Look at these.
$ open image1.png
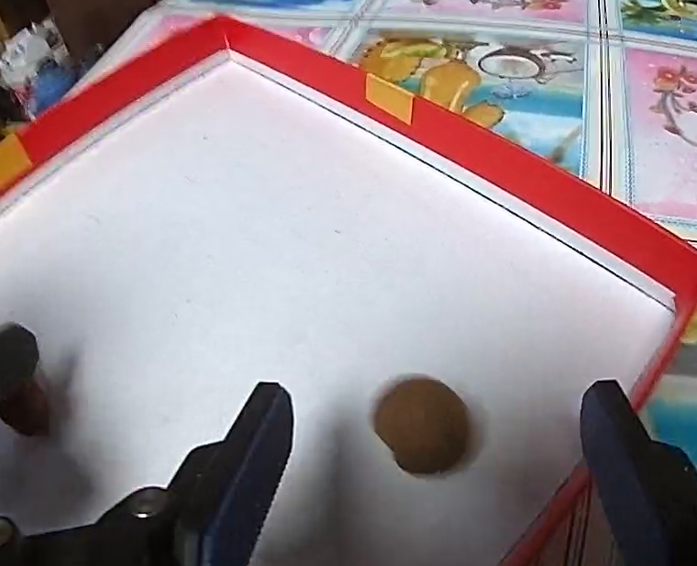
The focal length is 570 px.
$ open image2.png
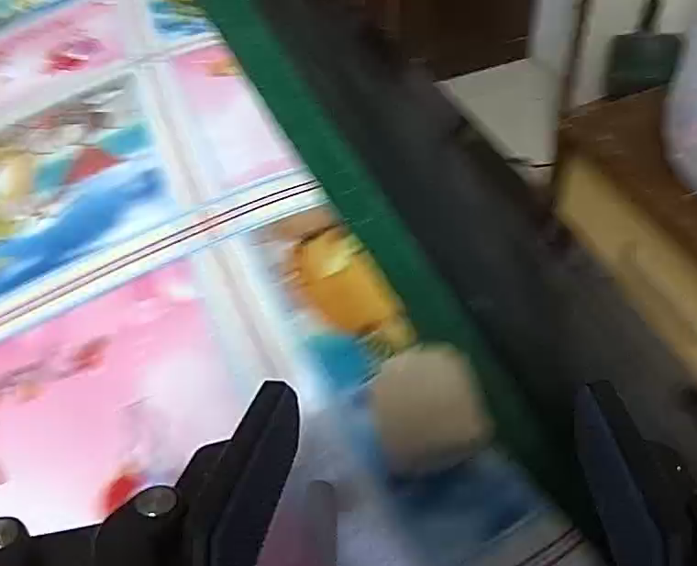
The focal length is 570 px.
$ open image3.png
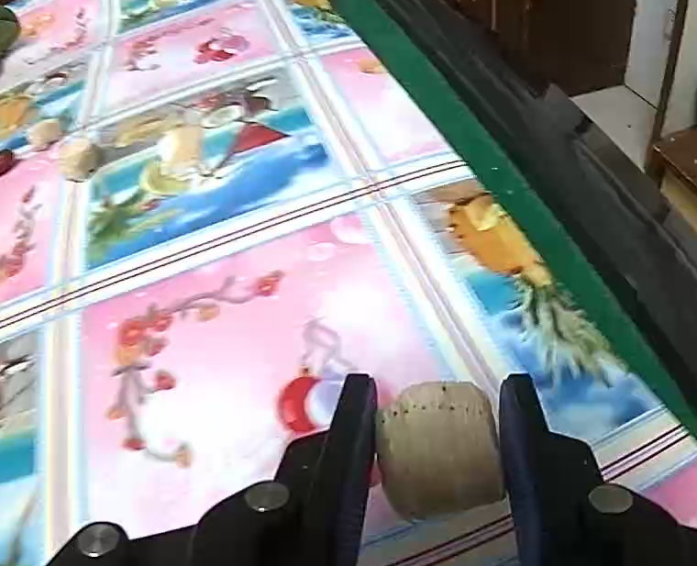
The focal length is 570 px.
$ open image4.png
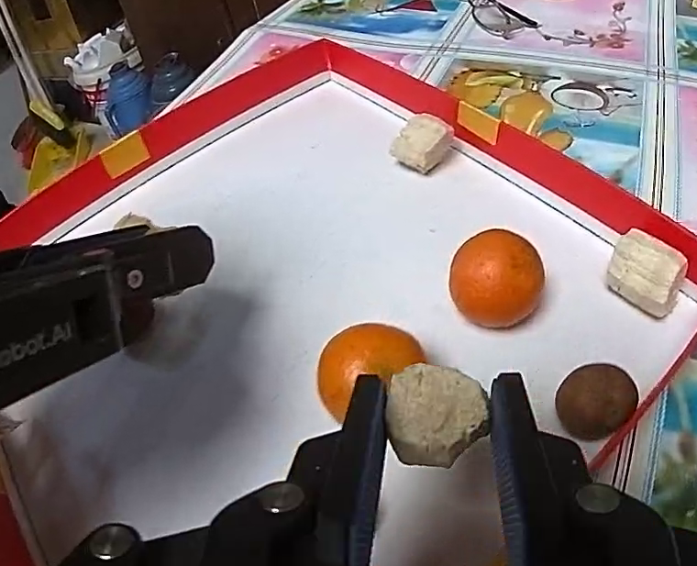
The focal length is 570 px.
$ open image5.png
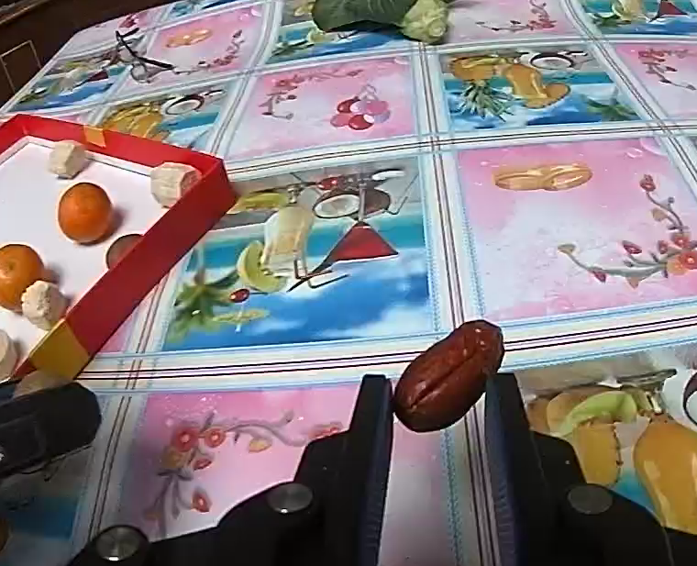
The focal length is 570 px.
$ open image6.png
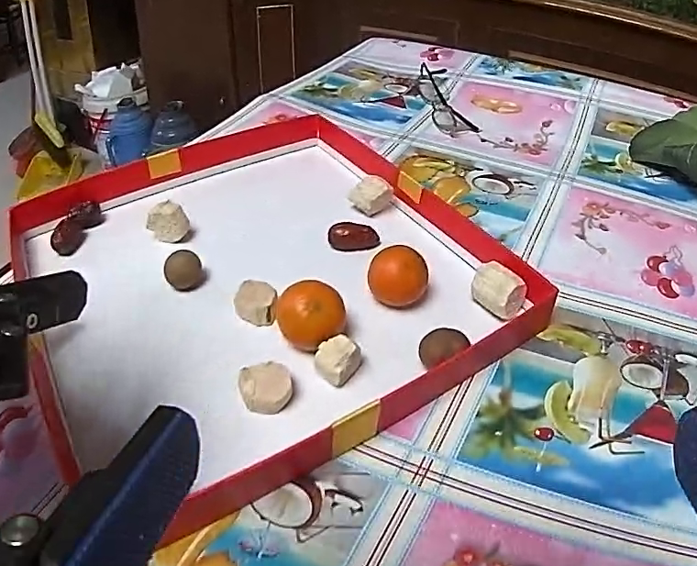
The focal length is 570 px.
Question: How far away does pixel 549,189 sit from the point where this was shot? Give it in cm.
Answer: 40.5 centimetres

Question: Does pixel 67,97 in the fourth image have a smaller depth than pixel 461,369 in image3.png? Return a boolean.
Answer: False

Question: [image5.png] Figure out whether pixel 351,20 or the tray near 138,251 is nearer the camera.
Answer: The tray near 138,251

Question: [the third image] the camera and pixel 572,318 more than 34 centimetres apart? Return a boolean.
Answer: False

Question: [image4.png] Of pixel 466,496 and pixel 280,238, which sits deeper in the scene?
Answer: Pixel 280,238

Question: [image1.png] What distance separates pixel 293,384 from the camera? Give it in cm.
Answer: 15.7 centimetres

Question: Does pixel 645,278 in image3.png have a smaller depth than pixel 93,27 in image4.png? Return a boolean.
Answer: True

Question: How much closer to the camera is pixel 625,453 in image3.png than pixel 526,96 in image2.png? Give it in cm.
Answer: 123.7 centimetres

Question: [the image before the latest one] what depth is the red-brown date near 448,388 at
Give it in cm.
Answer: 11.4 centimetres

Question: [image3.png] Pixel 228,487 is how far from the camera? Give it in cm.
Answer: 15.0 centimetres

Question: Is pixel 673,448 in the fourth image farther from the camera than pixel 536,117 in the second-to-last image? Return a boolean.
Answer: False

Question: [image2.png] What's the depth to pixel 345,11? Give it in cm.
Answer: 28.3 centimetres

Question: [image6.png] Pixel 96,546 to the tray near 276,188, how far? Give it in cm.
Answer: 33.6 centimetres

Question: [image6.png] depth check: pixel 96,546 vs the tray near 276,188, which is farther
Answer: The tray near 276,188

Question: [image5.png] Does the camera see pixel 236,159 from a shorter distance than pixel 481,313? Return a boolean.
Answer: False

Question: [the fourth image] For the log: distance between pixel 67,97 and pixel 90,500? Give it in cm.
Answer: 192.5 centimetres

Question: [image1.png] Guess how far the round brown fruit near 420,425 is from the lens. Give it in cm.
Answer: 14.4 centimetres

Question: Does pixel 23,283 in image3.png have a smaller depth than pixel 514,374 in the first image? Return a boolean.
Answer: False

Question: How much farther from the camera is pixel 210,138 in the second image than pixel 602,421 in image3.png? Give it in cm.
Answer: 8.2 centimetres

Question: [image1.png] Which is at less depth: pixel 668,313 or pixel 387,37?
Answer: Pixel 668,313

